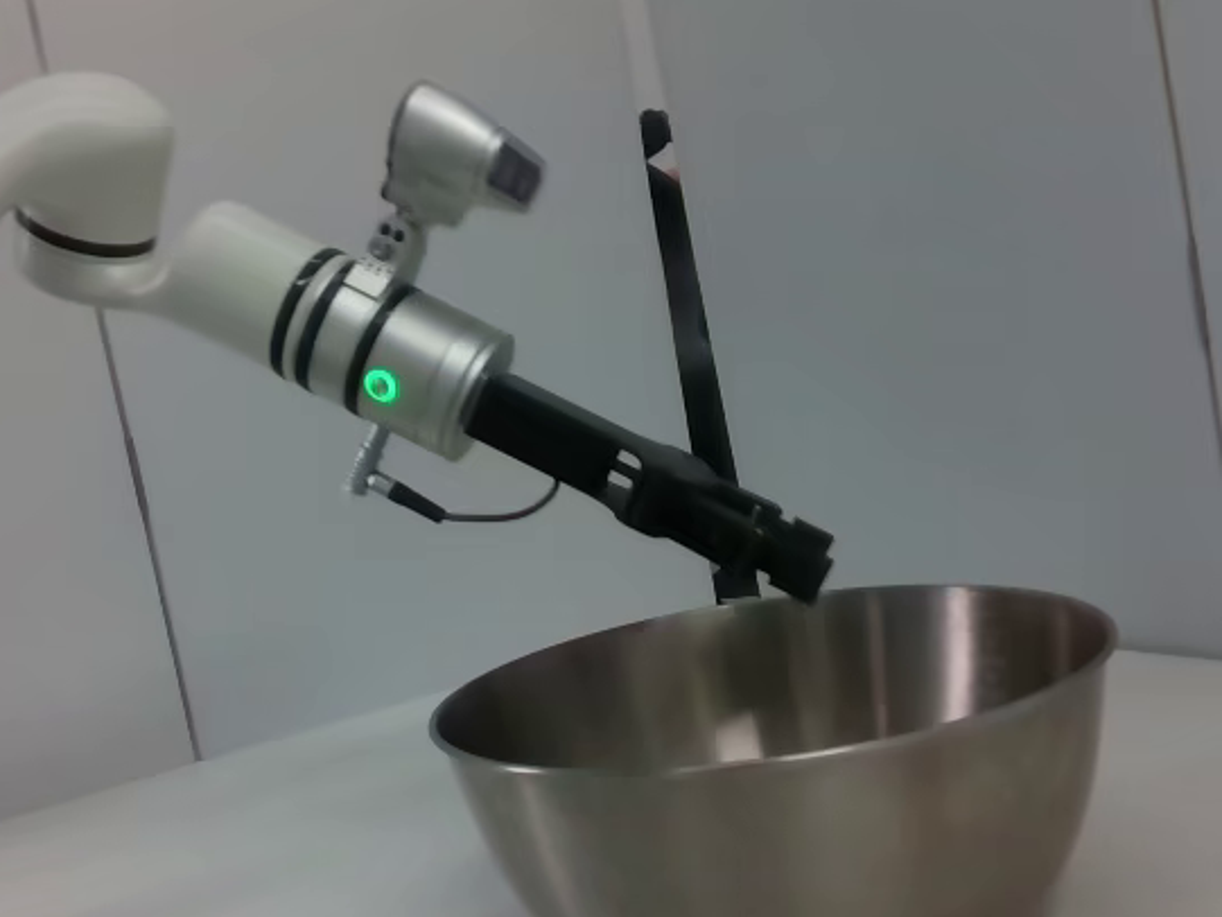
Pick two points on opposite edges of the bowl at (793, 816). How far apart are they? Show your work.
Physical span ≈ 18.6 cm
Edge pixels: (487, 837), (1095, 766)
Span in the image = √((1095 − 487)² + (837 − 766)²) = 612 px
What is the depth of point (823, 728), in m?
0.537
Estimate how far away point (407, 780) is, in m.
0.745
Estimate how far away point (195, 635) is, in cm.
86.1
